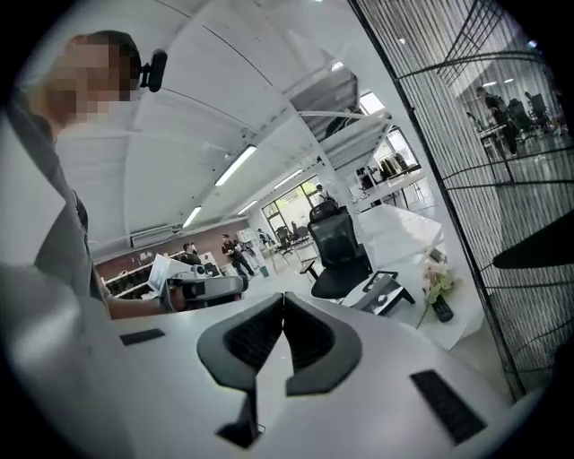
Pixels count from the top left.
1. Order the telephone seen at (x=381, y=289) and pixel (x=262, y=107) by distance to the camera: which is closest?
The telephone seen at (x=381, y=289).
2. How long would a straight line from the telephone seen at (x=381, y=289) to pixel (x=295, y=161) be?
Around 427 cm.
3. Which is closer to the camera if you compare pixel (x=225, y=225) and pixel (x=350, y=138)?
Pixel (x=350, y=138).
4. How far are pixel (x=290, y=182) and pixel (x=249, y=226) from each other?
Around 217 cm.
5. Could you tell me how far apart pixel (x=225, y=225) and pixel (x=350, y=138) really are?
Around 495 cm.
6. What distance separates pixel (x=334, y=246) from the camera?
Around 141 cm.
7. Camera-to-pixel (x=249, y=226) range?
Around 493 cm.
